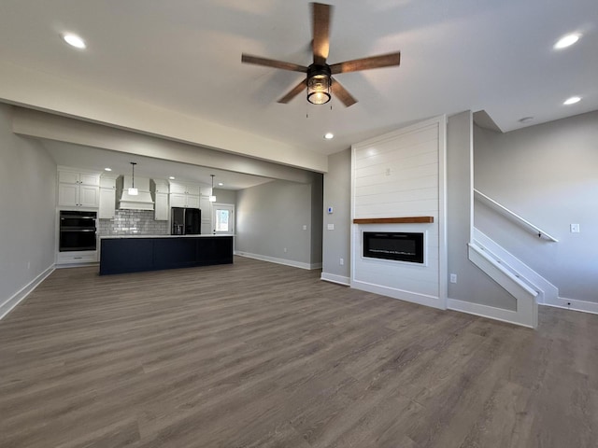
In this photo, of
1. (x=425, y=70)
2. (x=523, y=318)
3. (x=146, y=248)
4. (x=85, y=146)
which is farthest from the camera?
(x=146, y=248)

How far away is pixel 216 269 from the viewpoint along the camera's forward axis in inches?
266

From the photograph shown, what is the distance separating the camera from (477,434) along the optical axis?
56.2 inches

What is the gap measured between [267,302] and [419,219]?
264cm

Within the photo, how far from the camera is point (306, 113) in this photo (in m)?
3.55

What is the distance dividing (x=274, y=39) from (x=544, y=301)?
526cm

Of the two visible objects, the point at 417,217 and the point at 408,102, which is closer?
the point at 408,102

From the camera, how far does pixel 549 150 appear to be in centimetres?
389

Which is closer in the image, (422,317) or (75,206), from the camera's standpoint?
(422,317)

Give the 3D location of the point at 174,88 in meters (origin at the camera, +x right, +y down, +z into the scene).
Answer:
(-1.48, -1.61, 2.97)

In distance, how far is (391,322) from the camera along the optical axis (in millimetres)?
3094

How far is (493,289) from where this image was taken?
3.27 m

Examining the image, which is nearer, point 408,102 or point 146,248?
point 408,102

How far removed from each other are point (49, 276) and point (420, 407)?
7.32 metres

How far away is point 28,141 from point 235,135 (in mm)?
3223

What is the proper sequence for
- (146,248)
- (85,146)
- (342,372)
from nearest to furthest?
(342,372)
(85,146)
(146,248)

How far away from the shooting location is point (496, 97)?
10.2 ft

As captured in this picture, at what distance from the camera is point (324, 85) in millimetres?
2229

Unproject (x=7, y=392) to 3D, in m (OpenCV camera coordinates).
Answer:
(-1.97, 1.14, 1.69)

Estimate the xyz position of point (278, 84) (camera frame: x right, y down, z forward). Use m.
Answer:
(-0.23, -1.58, 2.83)

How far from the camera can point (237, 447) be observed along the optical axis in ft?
4.29

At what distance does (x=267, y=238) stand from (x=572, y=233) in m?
7.15

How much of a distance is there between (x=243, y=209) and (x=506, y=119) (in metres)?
8.32
